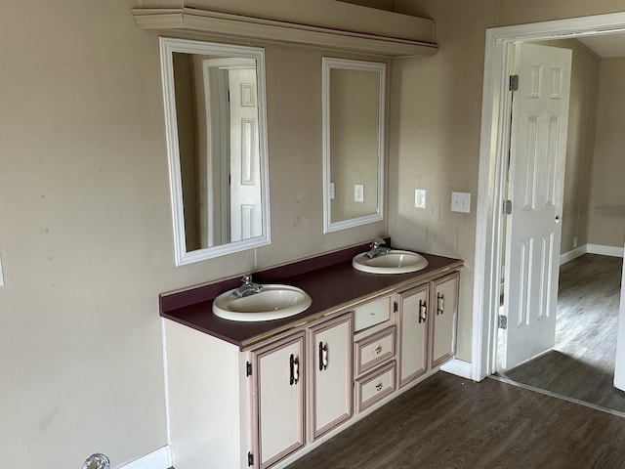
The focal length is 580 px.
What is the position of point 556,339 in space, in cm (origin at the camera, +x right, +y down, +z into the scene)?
(175, 75, 416)

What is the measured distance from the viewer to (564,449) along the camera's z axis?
2.78 m

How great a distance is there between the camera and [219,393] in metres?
2.34

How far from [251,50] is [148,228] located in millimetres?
963

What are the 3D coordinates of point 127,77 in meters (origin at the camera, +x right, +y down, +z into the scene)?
(-0.73, -0.62, 2.28)

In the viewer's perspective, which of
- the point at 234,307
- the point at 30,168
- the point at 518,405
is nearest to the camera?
the point at 30,168

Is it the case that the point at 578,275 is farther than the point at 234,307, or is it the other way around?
the point at 578,275

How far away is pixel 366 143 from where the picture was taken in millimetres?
3457

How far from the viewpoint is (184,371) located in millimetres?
2479

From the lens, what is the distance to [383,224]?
367cm

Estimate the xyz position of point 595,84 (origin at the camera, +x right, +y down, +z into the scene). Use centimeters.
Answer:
(305, -162, 624)

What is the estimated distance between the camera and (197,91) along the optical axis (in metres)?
2.53

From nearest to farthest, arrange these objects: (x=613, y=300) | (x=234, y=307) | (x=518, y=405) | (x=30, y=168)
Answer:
(x=30, y=168) → (x=234, y=307) → (x=518, y=405) → (x=613, y=300)

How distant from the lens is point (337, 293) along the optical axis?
9.08ft

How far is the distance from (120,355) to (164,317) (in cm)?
23

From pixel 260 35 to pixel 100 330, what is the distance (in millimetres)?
1362

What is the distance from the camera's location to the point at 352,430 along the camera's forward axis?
2957 mm

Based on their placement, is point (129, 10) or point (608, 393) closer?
point (129, 10)

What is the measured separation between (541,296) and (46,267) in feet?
9.78

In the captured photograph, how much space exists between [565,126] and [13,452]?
349 cm

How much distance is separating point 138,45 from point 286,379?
1478 mm

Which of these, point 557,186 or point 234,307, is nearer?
point 234,307

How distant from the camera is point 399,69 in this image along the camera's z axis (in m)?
3.51
